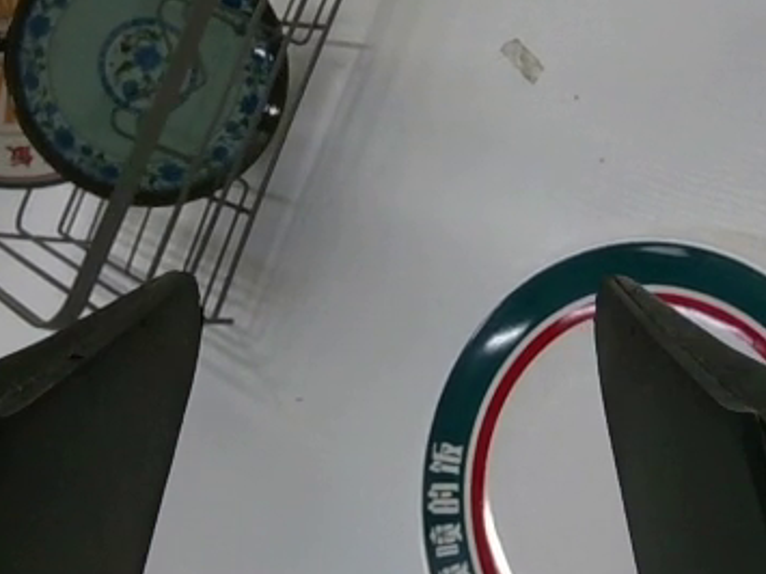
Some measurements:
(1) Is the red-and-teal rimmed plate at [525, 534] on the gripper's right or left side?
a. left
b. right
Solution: b. right
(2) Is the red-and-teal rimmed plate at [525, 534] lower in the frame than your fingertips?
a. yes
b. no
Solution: a. yes
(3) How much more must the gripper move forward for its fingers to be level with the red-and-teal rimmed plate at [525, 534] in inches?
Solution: 0.9 in
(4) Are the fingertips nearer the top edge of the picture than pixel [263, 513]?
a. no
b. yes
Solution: b. yes
